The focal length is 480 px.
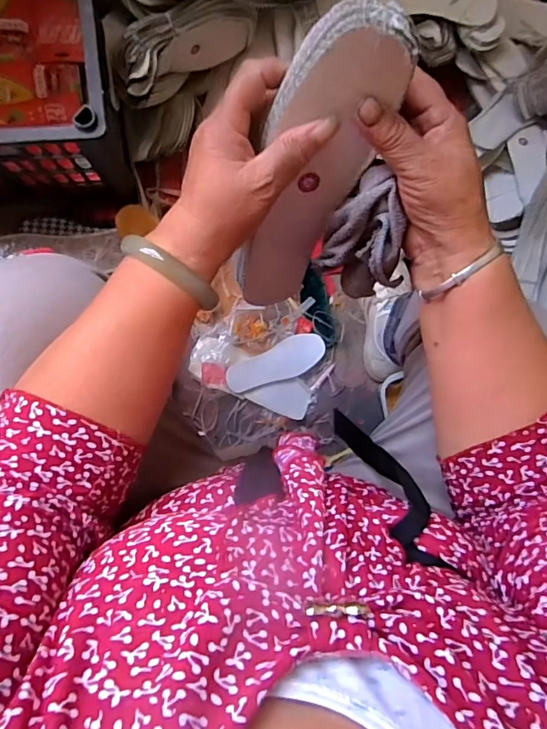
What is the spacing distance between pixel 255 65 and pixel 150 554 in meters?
0.28

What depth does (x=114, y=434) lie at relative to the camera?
30.7cm

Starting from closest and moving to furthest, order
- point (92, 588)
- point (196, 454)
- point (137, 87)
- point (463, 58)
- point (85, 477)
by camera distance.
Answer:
1. point (92, 588)
2. point (85, 477)
3. point (196, 454)
4. point (137, 87)
5. point (463, 58)

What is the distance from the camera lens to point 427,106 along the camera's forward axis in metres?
0.30

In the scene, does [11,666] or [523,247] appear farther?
[523,247]

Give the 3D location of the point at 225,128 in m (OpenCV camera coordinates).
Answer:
(-0.029, -0.141, 0.284)

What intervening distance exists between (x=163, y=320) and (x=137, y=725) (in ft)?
0.68

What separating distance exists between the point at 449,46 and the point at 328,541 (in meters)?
0.83

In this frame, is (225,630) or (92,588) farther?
(92,588)

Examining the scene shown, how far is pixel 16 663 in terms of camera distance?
0.695 ft

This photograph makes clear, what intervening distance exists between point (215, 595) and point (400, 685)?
0.290 feet

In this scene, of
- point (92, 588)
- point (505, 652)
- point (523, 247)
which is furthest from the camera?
point (523, 247)

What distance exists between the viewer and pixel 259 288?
0.41 meters

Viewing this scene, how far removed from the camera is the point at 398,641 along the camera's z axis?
213mm

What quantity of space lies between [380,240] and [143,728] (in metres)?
0.29

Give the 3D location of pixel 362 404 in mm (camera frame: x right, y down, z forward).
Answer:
(161, 71, 859)

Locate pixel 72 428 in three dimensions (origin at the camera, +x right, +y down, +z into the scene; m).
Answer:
(-0.125, 0.040, 0.297)

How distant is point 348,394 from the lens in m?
0.86

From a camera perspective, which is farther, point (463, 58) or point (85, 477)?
point (463, 58)

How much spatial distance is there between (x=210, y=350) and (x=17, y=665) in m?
0.60

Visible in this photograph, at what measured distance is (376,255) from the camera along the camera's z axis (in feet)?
1.09

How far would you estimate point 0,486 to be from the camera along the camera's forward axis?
281 mm

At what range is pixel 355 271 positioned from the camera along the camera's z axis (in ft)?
1.20
